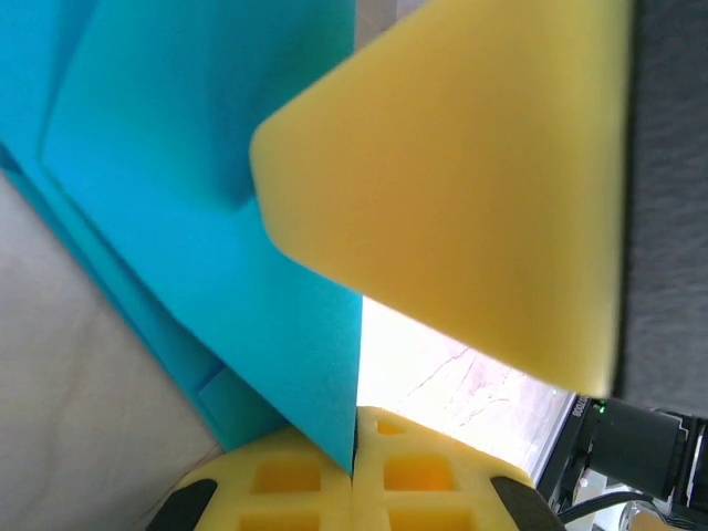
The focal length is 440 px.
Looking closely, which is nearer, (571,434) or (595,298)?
(595,298)

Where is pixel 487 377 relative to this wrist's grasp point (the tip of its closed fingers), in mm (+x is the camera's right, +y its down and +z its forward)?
(53, 8, 75)

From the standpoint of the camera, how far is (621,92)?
0.027m

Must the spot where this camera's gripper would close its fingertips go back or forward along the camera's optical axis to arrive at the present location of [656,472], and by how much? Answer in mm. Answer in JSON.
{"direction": "forward", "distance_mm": 217}

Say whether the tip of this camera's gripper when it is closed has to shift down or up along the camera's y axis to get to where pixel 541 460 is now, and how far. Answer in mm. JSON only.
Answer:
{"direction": "down", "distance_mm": 97}

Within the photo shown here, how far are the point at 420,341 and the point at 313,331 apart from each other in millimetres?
58

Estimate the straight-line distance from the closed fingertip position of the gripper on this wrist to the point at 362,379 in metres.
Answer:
0.012

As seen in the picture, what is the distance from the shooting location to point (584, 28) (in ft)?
0.086

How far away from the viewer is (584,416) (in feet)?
1.108

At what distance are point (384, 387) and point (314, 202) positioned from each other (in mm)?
75

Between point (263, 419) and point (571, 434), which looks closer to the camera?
point (263, 419)

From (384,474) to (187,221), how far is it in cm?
4.6

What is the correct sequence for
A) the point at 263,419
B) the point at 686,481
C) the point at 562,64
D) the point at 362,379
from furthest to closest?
the point at 686,481 > the point at 362,379 > the point at 263,419 > the point at 562,64

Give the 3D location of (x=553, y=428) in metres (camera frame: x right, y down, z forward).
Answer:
(0.143, 0.113, 0.300)

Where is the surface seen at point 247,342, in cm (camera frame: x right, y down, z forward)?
(-1.4, 1.1, 6.2)

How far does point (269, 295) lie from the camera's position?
2.48 inches

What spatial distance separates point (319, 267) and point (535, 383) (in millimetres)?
220

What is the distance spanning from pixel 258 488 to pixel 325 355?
0.073 ft

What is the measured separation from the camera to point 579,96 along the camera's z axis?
27 millimetres

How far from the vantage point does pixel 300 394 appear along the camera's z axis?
6.9 centimetres

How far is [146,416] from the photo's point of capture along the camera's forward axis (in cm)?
6.0

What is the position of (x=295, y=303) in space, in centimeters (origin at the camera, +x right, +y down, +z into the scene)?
(-0.8, 0.6, 6.6)

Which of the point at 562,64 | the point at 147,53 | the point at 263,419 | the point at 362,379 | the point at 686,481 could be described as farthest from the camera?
the point at 686,481

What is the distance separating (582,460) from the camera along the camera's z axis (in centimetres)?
33.7

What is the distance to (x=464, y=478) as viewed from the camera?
0.203 feet

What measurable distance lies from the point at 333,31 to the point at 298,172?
3.3 cm
